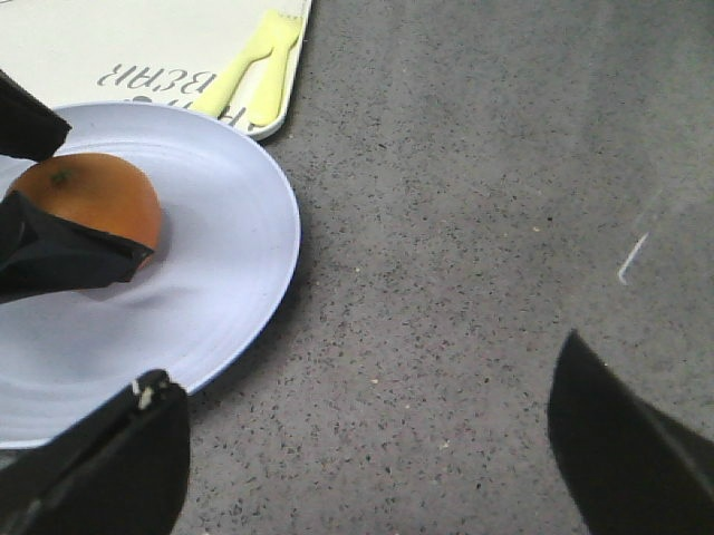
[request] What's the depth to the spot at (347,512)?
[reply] 241 mm.
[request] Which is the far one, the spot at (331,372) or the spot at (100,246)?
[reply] The spot at (331,372) lies farther out.
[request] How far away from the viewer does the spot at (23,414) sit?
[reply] It's about 258 mm away.
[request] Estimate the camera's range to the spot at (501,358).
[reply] Close to 294 mm.
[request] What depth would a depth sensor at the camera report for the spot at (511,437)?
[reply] Approximately 267 mm.
